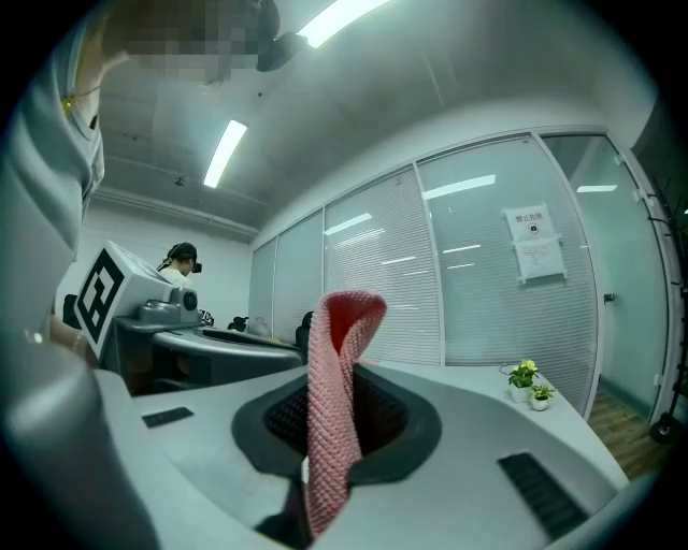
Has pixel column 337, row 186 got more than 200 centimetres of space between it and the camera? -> no
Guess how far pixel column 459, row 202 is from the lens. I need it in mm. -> 899 millimetres
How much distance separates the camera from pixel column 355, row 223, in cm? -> 140.6 centimetres
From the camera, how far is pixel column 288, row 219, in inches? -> 82.0 inches
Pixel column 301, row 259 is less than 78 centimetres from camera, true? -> no
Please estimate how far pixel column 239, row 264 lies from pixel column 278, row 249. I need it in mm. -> 1111 millimetres
